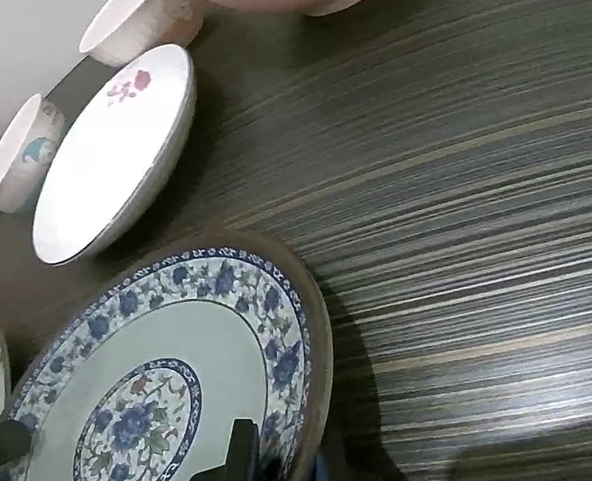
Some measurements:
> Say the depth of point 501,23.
18.3 cm.
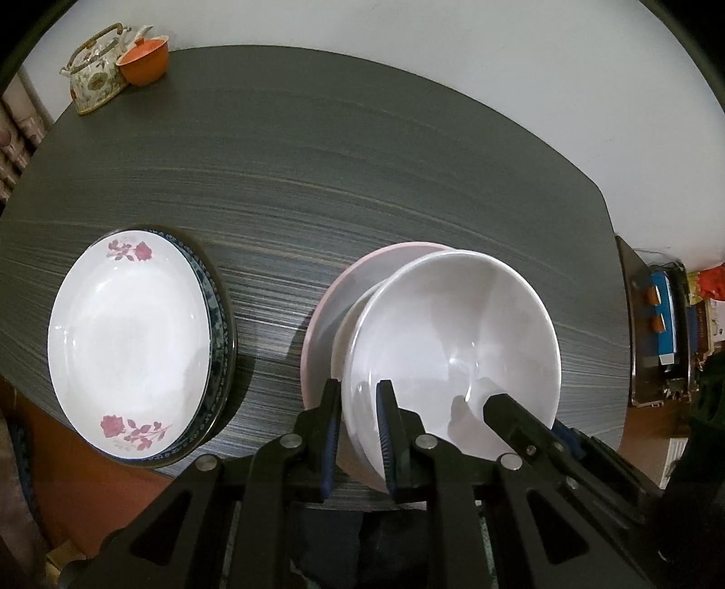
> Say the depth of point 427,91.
34.9 cm.
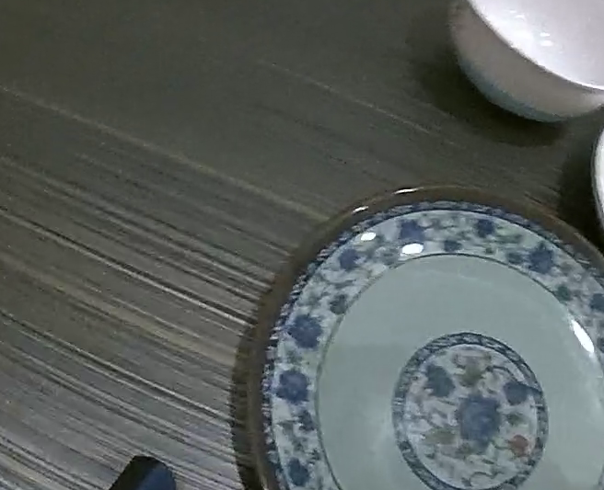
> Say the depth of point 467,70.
29.7 cm.
